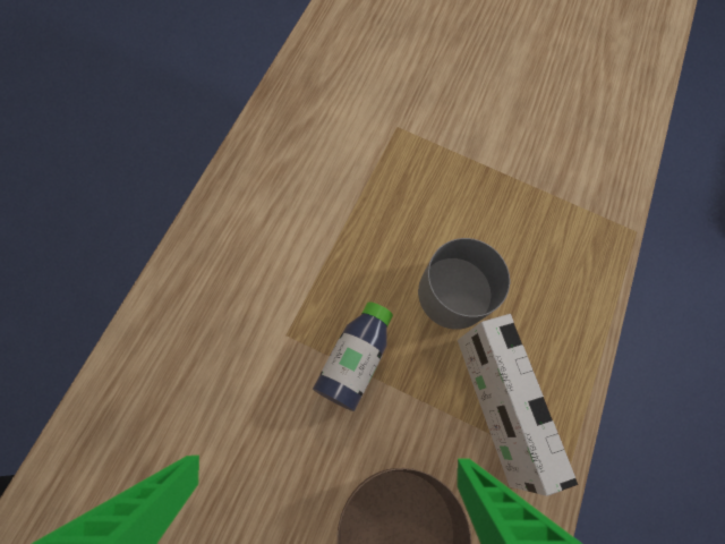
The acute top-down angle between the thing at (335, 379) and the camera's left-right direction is 63°.
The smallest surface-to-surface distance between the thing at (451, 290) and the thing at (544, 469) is 0.009 m.
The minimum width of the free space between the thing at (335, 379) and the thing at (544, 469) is 0.074 m.
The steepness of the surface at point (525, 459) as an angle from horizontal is 90°.
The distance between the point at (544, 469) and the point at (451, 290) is 0.198 m.
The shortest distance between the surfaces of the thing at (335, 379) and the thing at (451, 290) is 0.038 m.
